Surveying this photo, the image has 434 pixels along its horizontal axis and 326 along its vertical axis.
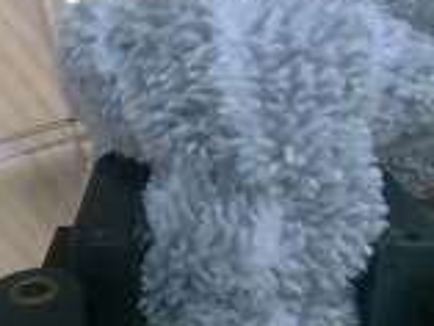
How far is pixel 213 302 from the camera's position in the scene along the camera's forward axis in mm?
77

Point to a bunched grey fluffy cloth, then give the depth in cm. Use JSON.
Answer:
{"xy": [286, 142], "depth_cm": 7.8}

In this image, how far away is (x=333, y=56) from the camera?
81 mm

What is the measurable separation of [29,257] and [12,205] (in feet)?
0.04

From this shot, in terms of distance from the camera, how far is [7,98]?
139mm

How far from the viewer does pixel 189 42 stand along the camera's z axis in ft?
0.26

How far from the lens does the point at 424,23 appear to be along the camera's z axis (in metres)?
0.09

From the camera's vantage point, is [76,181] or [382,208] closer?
[382,208]

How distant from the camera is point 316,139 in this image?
0.08 meters

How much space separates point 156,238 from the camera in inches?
3.11

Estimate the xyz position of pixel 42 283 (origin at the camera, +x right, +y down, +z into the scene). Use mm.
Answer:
(-21, 15, 72)

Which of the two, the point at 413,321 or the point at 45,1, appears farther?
the point at 45,1

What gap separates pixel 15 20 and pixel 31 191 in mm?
44

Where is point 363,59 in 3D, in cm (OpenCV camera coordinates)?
(1.9, -1.4, 8.2)

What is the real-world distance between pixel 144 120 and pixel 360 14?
1.30 inches

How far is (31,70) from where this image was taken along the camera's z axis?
14.2 centimetres

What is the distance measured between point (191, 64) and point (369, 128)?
1.01 inches
